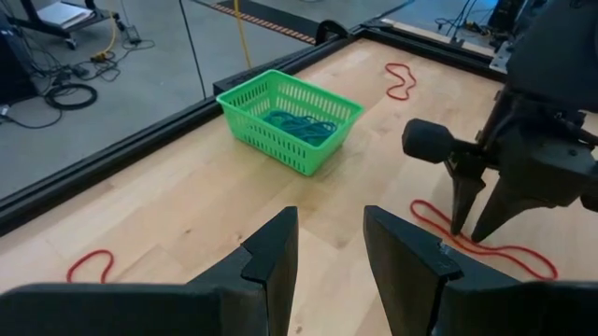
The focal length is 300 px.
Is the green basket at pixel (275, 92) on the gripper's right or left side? left
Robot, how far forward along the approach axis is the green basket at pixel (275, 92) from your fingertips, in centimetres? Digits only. 36
